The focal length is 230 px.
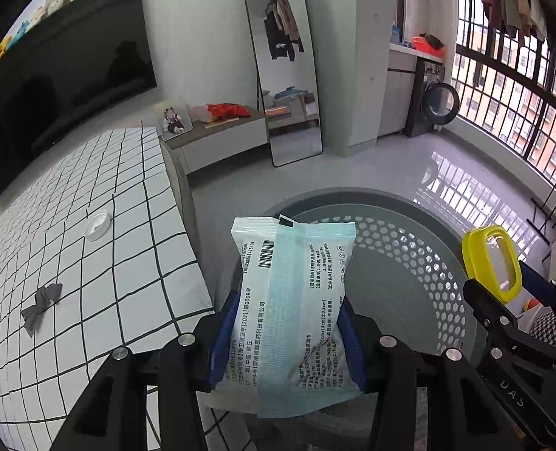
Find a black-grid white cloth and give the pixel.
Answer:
(79, 230)

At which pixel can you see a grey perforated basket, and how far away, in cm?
[401, 249], 27.1 cm

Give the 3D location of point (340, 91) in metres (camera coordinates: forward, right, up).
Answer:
(1.308, 0.402, 0.896)

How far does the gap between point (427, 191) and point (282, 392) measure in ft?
5.39

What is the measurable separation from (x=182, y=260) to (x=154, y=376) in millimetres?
114

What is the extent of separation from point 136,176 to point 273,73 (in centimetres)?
128.3

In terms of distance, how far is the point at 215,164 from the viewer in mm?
1630

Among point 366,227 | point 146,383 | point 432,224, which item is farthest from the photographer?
point 366,227

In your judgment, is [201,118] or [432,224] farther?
[201,118]

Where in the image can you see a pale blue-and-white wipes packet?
(291,306)

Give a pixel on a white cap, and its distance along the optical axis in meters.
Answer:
(96, 224), 0.208 meters

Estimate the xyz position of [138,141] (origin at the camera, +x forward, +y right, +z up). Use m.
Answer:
(0.360, -0.263, 0.161)

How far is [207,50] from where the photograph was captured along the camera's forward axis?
1.03 metres

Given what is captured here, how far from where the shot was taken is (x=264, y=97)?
1.27m

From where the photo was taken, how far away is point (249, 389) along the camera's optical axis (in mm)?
79

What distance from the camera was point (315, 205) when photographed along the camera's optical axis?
0.842ft

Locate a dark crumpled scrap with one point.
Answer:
[41, 306]

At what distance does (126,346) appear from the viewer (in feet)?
0.39

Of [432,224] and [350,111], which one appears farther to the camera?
[350,111]

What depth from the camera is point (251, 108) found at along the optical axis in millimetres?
1428

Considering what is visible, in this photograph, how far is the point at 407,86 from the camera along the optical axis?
1.50 meters
